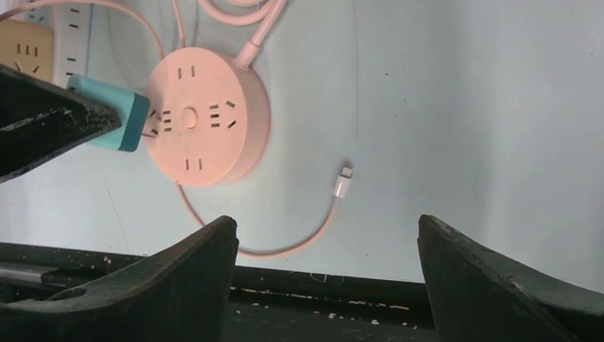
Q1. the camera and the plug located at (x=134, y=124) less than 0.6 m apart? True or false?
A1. True.

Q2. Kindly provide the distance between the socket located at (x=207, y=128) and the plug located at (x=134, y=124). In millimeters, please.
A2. About 47 mm.

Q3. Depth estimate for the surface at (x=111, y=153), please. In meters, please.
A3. About 0.368 m.

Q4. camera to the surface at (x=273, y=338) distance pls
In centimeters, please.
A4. About 29.7 cm.

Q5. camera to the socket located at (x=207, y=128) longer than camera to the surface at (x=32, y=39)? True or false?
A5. False.

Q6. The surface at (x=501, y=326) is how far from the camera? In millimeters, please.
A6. About 77 mm.

